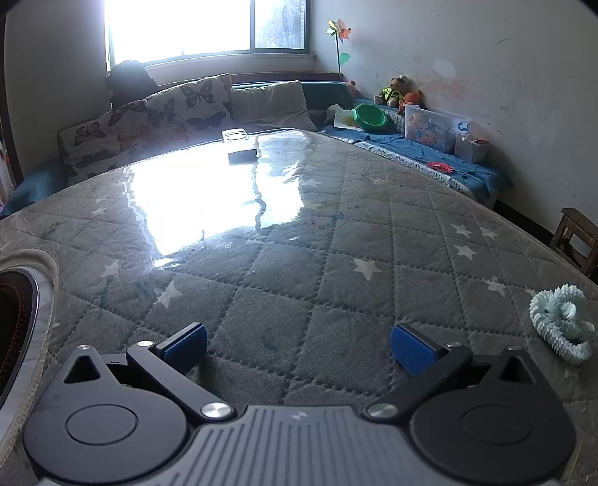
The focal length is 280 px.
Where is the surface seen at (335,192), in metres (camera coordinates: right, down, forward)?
(0.039, -0.054, 0.296)

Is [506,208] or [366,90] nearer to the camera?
[506,208]

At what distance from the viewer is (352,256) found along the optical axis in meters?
0.20

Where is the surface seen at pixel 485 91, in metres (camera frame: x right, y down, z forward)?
(1.247, -1.031, 1.396)

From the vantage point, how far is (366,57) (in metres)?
2.10

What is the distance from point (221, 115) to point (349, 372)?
6.316ft

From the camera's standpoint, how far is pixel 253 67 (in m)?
2.48

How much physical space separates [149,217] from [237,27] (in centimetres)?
309.3

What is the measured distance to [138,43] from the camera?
186.5 centimetres

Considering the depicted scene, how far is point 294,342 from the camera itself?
0.14 meters

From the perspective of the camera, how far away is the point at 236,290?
171mm

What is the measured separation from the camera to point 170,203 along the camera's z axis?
0.913 ft

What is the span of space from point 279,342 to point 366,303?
0.187ft

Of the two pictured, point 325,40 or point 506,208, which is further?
point 325,40

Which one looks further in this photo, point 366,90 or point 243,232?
point 366,90

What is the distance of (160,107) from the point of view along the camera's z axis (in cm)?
147.2

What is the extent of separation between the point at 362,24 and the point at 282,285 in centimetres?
278.0
